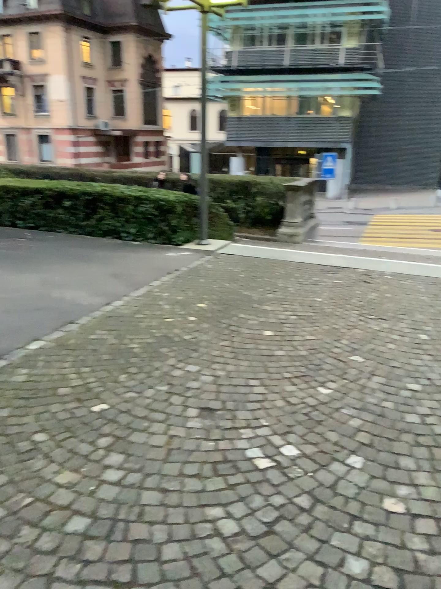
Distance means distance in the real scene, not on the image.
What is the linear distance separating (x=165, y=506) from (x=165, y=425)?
24.8 inches

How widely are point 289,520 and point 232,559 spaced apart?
323 mm

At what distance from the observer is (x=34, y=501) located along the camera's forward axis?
6.90 feet

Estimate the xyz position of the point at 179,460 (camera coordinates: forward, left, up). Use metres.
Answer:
(2.41, 0.20, -0.85)

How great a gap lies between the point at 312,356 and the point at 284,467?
138 centimetres

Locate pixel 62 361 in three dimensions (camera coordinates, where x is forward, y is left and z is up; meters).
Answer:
(3.44, 1.11, -0.52)

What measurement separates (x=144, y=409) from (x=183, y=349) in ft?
2.97

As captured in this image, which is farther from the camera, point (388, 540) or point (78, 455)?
point (78, 455)

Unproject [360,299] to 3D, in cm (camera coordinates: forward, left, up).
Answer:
(499, -144, -11)

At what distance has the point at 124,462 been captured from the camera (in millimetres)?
2371

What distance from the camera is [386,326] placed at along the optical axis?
4.28 metres

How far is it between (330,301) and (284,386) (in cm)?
193

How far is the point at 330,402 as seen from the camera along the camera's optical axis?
9.84 ft

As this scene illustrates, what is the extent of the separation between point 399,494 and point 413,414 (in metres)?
0.80

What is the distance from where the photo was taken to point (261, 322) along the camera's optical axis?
4324 mm

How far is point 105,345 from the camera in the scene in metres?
3.73

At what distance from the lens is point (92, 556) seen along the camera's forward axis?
1.84m

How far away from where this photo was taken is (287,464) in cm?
240

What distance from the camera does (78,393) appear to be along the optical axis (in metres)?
3.01
